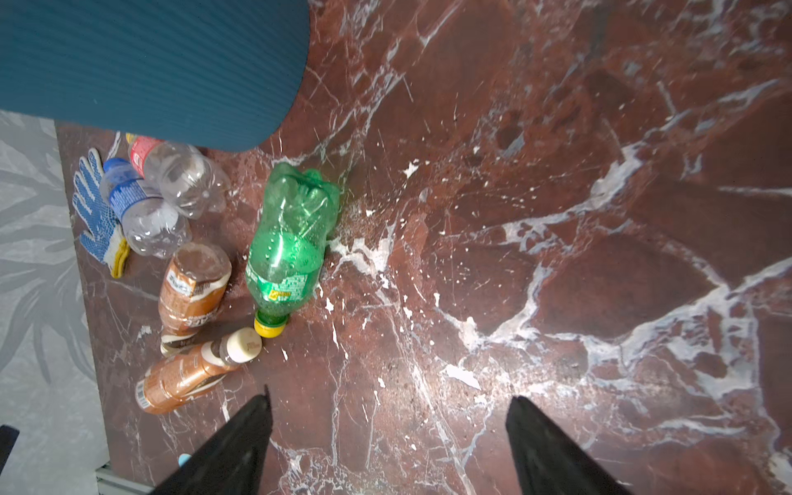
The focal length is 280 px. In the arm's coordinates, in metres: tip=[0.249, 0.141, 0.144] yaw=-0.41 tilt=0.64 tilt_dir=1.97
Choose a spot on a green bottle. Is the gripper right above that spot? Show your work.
Green bottle: at (291, 240)
Spot straight below the gripper: (465, 313)
Gap right in the image ≈ -0.119 m
Gap up in the image ≈ 0.052 m
Image right, in the arm's axes = (cos(yaw), sin(yaw)) = (cos(-0.41), sin(-0.41)) = (0.917, -0.399)
Image up, in the arm's axes = (-sin(yaw), cos(yaw)) = (0.399, 0.917)
Move = gap right × image right + gap up × image up = -0.119 × (0.917, -0.399) + 0.052 × (0.399, 0.917) = (-0.088, 0.095) m
Target = tip + move = (0.249, 0.141) + (-0.088, 0.095) = (0.161, 0.236) m
Distance to move = √((-0.088)² + 0.095²) = 0.129 m
Lined up (within 0.02 m)? 0.129 ≥ 0.02, so no
